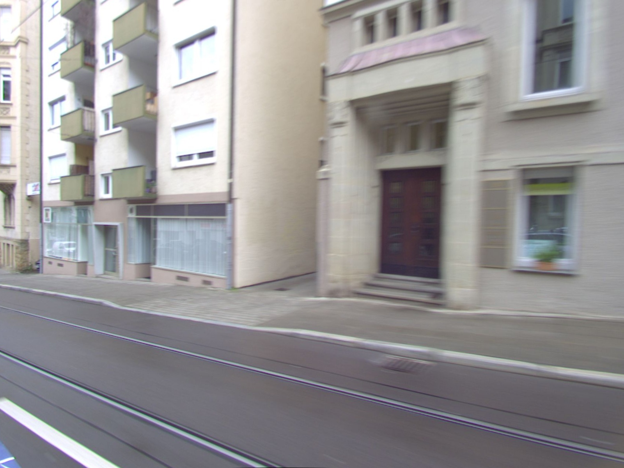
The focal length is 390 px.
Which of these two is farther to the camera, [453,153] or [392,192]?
[392,192]

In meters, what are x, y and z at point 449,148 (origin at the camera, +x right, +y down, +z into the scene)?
(2.81, -1.72, 8.23)

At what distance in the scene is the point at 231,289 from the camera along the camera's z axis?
10.8 m

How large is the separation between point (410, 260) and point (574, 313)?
10.5 feet

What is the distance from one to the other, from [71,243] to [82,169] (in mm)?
3412

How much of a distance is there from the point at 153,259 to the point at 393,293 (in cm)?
1012

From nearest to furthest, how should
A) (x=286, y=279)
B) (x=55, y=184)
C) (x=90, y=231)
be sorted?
(x=286, y=279), (x=90, y=231), (x=55, y=184)

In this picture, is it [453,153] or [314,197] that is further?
[314,197]

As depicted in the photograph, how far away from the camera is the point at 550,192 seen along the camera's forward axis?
287 inches

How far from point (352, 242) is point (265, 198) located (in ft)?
13.4

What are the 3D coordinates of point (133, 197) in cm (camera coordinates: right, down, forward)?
(-636, -125, 1342)

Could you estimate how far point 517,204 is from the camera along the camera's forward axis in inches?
277

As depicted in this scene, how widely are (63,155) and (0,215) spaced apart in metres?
11.6

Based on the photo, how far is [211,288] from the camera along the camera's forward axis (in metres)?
11.1

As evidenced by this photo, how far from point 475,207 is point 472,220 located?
0.24m

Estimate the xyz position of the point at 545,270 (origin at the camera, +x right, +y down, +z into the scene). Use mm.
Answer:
(3868, 586, 6809)

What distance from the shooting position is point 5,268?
23.4m

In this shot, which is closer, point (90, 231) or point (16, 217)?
point (90, 231)

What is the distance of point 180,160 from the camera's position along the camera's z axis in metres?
12.8

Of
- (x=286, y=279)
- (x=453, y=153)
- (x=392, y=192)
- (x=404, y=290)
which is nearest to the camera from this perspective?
(x=453, y=153)

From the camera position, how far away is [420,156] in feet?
28.1

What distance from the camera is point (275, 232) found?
12.3 m

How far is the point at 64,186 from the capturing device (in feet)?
53.1
